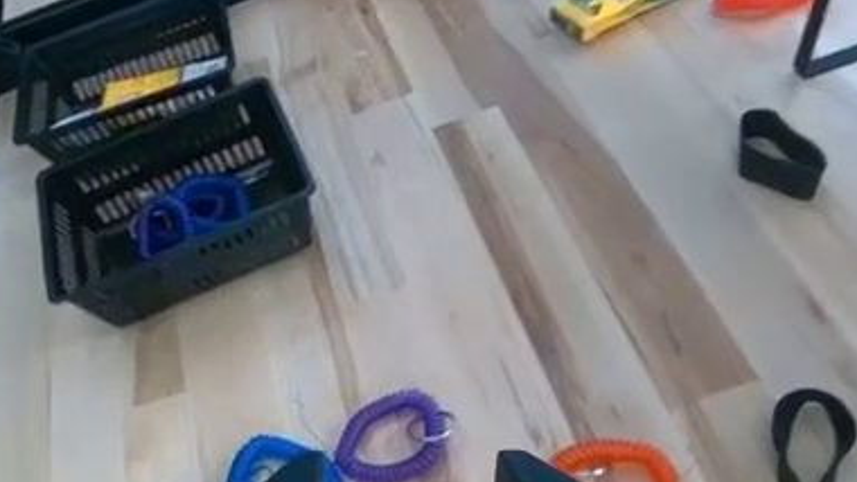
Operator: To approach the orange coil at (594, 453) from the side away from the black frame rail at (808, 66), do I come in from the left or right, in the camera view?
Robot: left
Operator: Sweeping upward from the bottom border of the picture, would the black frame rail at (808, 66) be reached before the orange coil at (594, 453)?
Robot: no
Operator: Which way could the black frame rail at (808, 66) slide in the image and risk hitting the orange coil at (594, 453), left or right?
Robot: left
